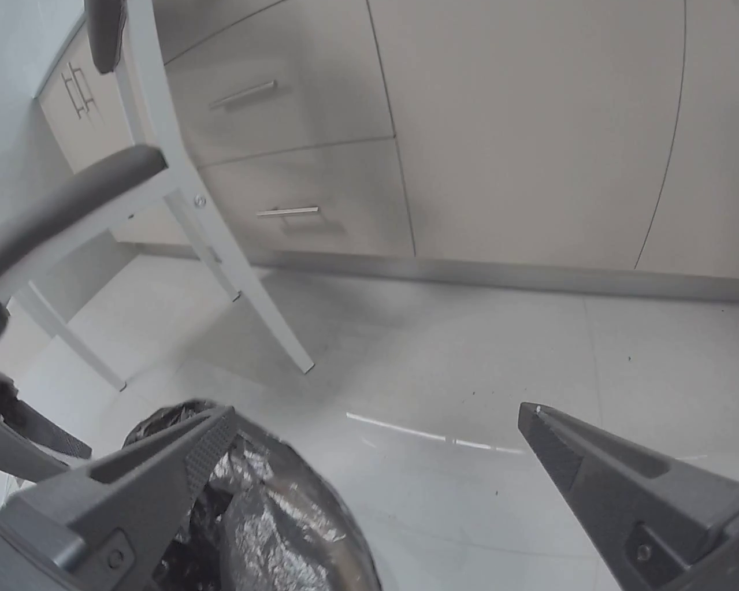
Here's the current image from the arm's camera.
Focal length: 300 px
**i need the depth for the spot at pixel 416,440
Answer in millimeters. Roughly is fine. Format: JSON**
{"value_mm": 420}

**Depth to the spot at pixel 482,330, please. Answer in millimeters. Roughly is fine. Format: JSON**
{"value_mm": 526}

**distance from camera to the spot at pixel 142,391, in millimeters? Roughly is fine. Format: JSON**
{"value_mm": 580}

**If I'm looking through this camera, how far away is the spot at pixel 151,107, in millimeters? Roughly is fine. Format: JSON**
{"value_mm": 227}

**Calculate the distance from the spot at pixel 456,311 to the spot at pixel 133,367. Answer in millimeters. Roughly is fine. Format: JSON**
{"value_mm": 791}

